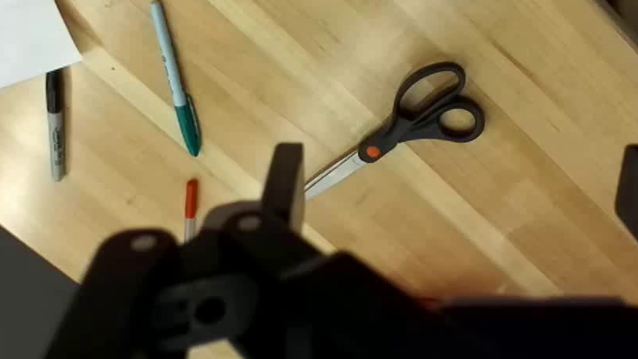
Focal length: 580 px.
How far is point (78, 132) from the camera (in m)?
0.530
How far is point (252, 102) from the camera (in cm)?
47.4
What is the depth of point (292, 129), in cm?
47.9
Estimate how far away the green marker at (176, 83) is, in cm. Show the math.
Real size ≈ 13.5 cm
Endpoints: (153, 1), (197, 154)
Size in the image = √((197 - 153)² + (154 - 1)²) = 159 px
Distance from the camera = focal length × real size / size in the image = 580 × 13.5 / 159 = 49.2 cm
